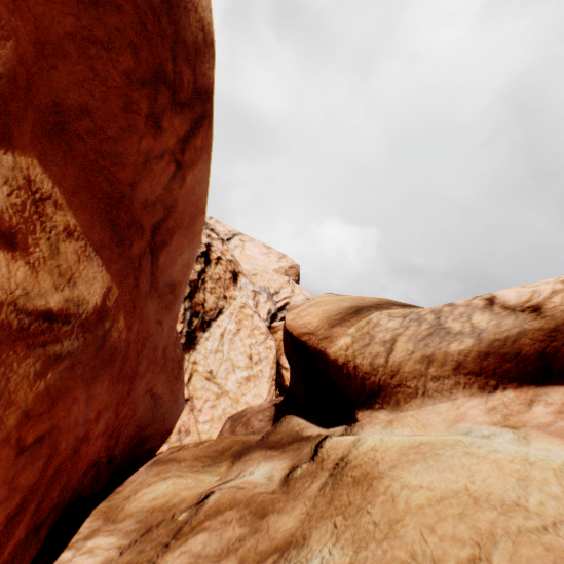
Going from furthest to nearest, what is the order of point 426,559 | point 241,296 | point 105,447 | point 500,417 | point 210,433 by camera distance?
point 241,296, point 210,433, point 105,447, point 500,417, point 426,559

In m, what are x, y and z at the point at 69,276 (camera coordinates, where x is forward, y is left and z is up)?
(3.53, 2.18, 0.06)

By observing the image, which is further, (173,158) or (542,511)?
(173,158)

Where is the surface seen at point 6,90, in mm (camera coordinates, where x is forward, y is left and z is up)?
(2786, 2268, 1587)

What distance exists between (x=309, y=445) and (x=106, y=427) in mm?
2899

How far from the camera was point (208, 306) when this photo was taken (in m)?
30.4

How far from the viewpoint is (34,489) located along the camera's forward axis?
355 cm

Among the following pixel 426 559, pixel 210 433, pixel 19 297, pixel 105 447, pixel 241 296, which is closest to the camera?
pixel 426 559

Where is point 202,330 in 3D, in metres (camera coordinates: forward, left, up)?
(29.90, 6.94, -4.22)

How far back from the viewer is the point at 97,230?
4.06 metres

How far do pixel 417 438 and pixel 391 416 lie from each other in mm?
902

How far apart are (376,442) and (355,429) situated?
93cm

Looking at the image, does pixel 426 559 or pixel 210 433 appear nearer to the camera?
pixel 426 559

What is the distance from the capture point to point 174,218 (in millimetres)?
6056

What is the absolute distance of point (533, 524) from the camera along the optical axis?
7.88ft

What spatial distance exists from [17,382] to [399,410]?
4341mm

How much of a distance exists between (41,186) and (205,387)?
1060 inches

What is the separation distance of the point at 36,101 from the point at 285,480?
15.9 ft

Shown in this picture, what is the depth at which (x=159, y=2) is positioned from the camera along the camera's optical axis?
401cm

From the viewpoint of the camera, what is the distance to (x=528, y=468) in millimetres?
2946

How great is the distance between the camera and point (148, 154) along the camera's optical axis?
15.4 ft

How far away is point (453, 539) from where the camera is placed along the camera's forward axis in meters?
2.48

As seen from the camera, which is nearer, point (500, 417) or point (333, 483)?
point (333, 483)
